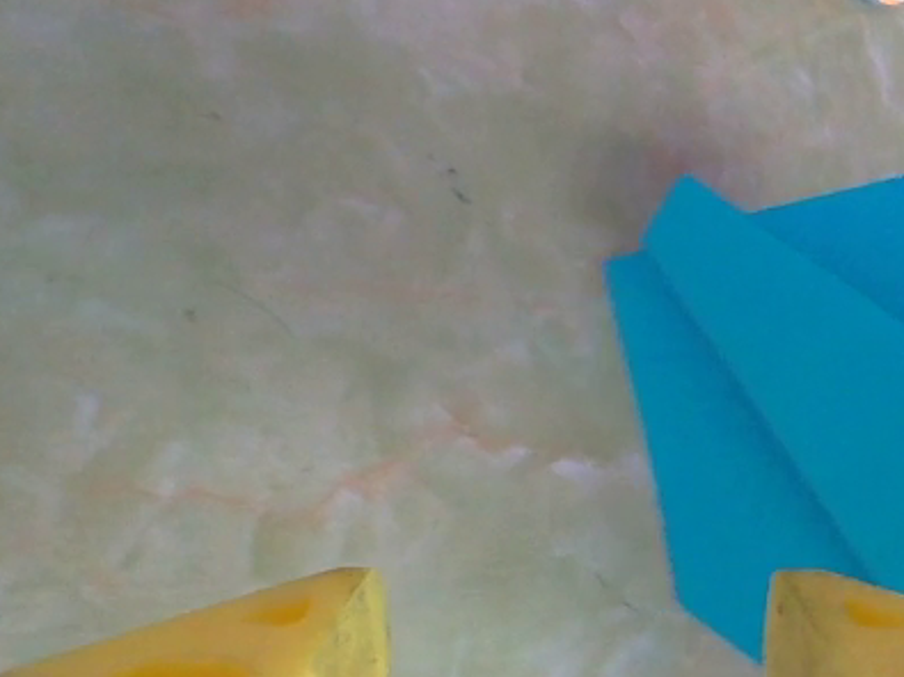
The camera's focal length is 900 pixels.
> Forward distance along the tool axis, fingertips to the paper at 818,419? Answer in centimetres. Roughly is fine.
11 cm
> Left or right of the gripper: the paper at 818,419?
right
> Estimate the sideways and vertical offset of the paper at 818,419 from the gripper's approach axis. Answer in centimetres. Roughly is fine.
right by 6 cm, then down by 7 cm
